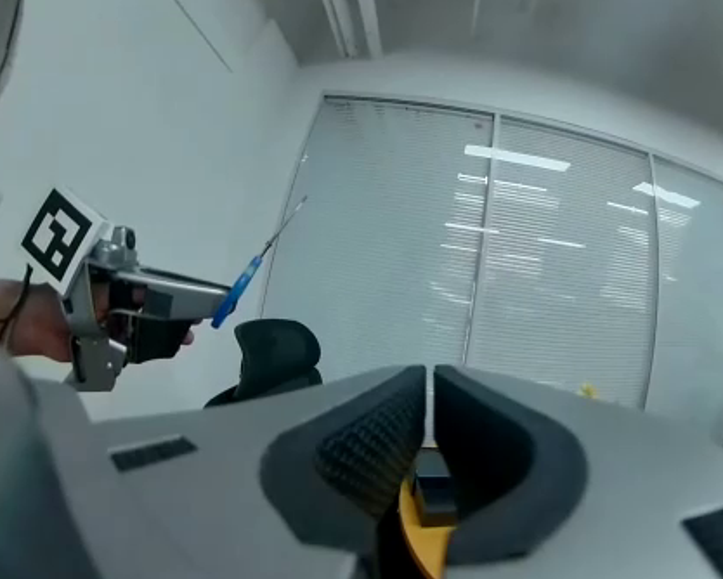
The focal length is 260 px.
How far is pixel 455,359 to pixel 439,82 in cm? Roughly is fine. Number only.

158

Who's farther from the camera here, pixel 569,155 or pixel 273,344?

pixel 569,155

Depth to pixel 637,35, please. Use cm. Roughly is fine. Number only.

67

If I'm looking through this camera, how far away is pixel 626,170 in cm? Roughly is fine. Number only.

93

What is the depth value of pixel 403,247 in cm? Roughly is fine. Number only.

126

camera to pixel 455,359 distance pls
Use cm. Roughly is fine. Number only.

120

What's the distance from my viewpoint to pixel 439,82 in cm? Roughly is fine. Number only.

121

